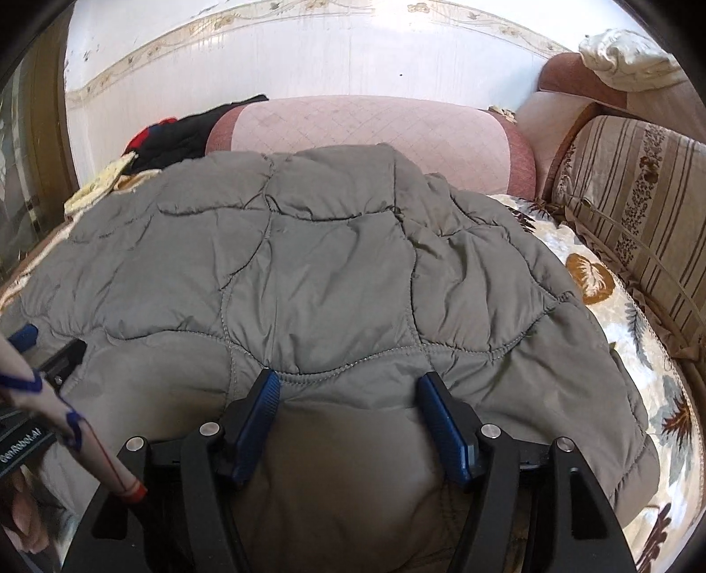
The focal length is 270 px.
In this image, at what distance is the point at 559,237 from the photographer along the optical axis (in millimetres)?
388

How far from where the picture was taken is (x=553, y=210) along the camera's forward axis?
1.607 feet

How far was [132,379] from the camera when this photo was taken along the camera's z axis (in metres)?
0.09

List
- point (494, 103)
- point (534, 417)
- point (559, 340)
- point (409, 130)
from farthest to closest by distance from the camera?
point (494, 103) → point (409, 130) → point (559, 340) → point (534, 417)

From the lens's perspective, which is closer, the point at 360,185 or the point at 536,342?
the point at 536,342

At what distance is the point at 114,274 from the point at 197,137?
0.67 meters

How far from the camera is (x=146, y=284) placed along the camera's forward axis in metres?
0.12

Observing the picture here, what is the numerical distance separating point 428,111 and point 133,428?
67.5 centimetres

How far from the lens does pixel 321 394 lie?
106mm

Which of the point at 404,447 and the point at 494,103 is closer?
the point at 404,447

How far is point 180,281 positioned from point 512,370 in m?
0.17

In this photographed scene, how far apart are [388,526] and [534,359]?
0.324 feet

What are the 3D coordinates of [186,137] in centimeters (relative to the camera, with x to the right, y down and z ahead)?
(-46.3, -43.2, 58.2)

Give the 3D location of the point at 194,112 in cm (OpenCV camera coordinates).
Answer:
(-52.8, -60.2, 67.2)

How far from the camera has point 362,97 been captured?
52.7cm

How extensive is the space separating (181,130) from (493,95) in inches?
37.21

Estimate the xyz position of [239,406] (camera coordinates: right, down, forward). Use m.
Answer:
(-0.038, 0.040, 0.079)

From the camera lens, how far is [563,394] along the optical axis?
0.09 m

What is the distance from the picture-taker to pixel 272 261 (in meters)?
0.14

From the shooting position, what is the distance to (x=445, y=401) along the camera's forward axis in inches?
3.42

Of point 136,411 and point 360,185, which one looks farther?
point 360,185

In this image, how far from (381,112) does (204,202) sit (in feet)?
1.62

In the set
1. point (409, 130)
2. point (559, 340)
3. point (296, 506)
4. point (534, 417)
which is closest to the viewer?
point (296, 506)
